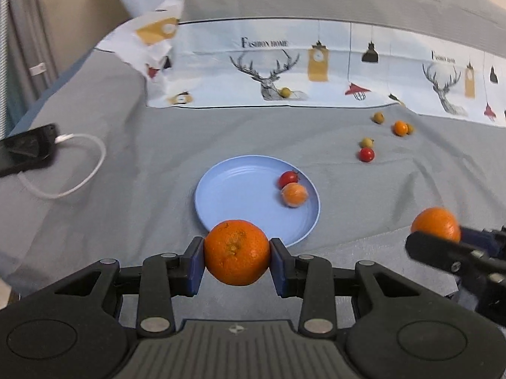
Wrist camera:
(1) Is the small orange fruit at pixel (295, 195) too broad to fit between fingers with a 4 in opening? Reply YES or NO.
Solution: NO
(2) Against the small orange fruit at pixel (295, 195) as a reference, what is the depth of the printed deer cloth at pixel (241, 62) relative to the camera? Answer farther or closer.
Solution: farther
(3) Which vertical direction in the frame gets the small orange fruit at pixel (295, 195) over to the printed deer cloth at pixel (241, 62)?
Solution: up
